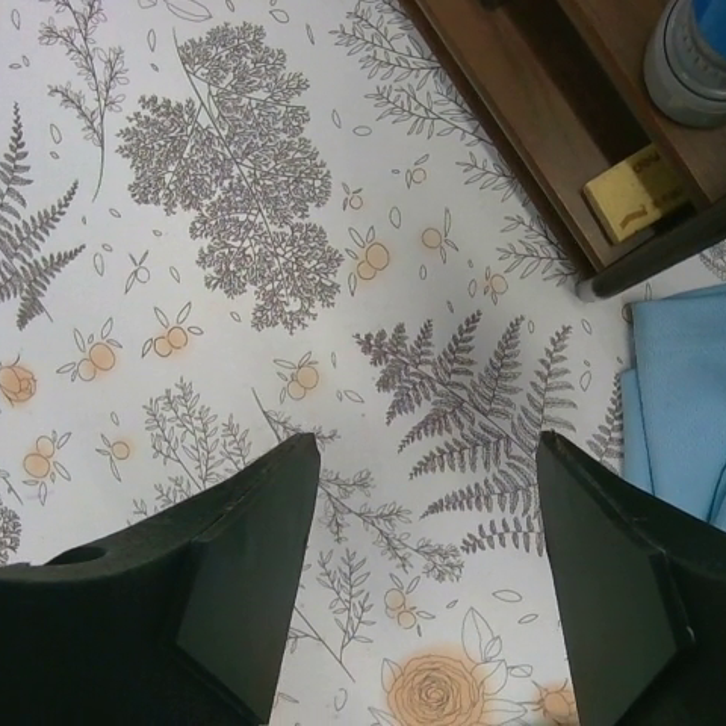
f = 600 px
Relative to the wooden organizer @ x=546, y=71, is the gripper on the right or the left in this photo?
left
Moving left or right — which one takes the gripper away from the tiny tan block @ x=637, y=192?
left
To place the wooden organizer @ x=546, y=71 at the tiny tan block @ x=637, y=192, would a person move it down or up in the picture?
down
